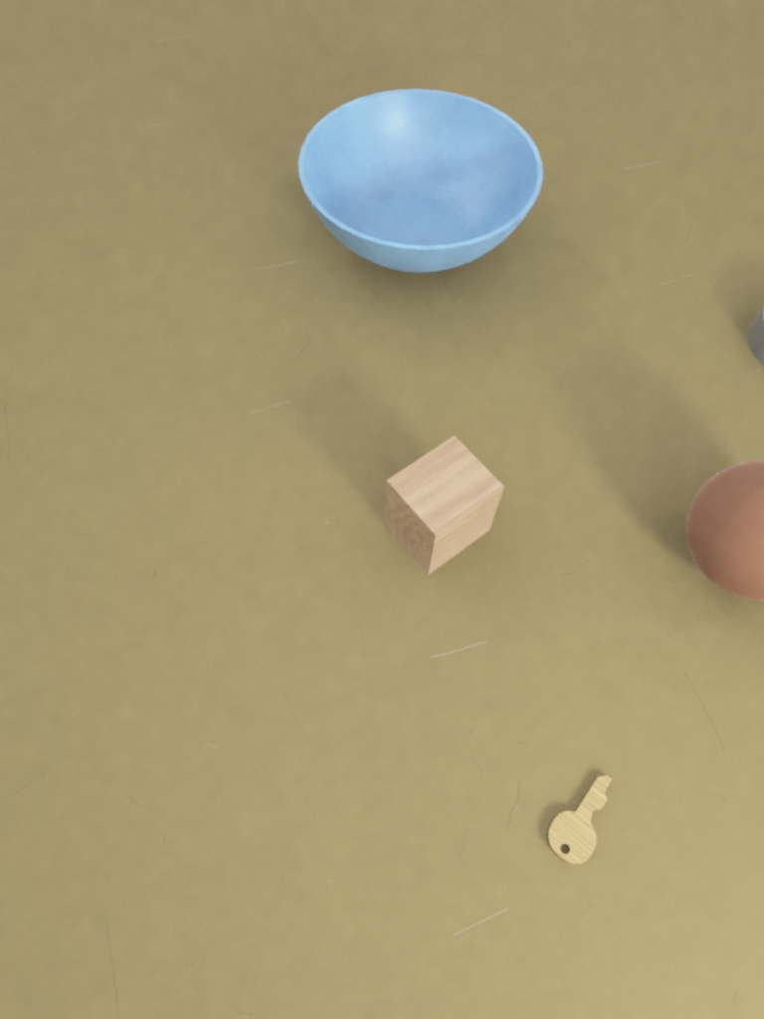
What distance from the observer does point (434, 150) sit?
18.85 inches

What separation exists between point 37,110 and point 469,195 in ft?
1.089

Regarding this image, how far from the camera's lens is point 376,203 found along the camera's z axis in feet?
1.562

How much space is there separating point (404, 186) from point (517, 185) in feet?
0.268

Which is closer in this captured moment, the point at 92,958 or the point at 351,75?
the point at 92,958

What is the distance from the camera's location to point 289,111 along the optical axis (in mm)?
529

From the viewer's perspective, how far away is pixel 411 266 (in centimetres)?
41.3

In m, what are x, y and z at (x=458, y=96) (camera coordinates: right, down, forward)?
(0.050, -0.270, 0.458)

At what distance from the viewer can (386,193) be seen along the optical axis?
0.480 metres

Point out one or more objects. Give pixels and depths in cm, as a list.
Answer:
- key (578,825): 29.8 cm

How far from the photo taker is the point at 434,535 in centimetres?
31.6

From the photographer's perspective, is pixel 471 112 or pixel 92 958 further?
pixel 471 112

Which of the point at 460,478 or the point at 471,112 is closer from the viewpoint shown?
the point at 460,478

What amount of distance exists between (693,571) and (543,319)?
179 millimetres

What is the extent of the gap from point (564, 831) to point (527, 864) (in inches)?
0.81

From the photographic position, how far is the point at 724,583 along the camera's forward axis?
1.068 feet

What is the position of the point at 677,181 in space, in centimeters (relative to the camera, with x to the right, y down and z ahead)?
(21.1, -23.3, 49.9)

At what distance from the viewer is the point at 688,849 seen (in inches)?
11.72
